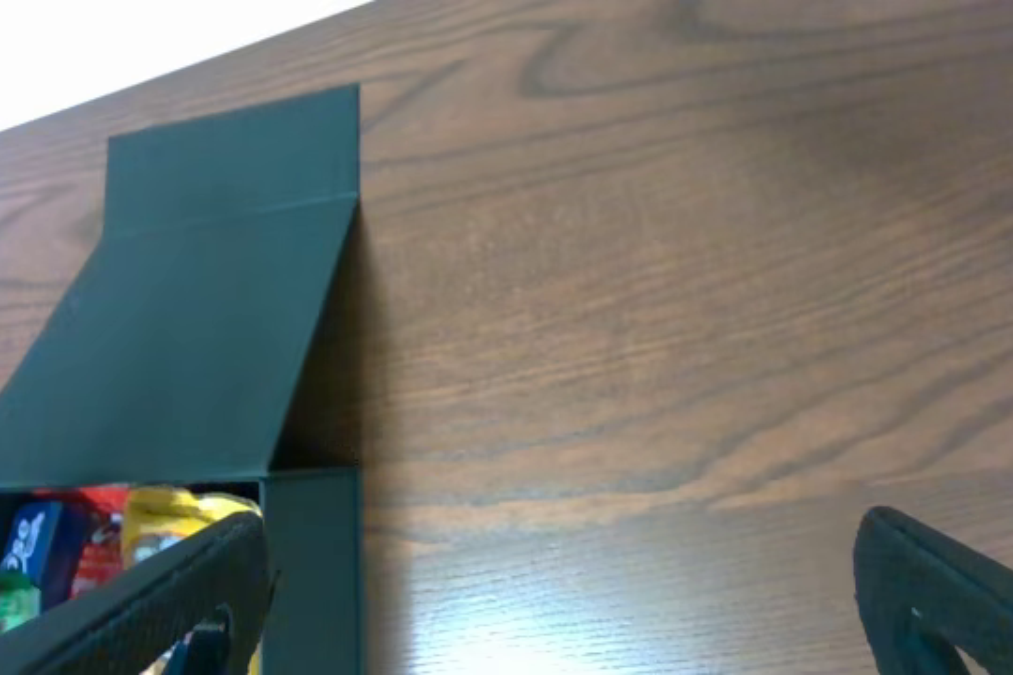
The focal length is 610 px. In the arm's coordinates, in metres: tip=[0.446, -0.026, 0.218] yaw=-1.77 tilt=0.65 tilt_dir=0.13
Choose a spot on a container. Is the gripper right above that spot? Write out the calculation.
Container: at (224, 282)
Spot straight below the gripper: (659, 482)
Error right in the picture ≈ -0.252 m
Error up in the picture ≈ 0.111 m
Picture right, in the arm's axes = (cos(yaw), sin(yaw)) = (cos(-1.77), sin(-1.77)) = (-0.198, -0.980)
Picture up, in the arm's axes = (-sin(yaw), cos(yaw)) = (0.980, -0.198)
Move = error right × picture right + error up × picture up = -0.252 × (-0.198, -0.980) + 0.111 × (0.980, -0.198) = (0.159, 0.225) m
Goal = tip + move = (0.446, -0.026) + (0.159, 0.225) = (0.605, 0.199) m
Distance to move = √(0.159² + 0.225²) = 0.276 m
Lined up (within 0.02 m)? 0.276 ≥ 0.02, so no
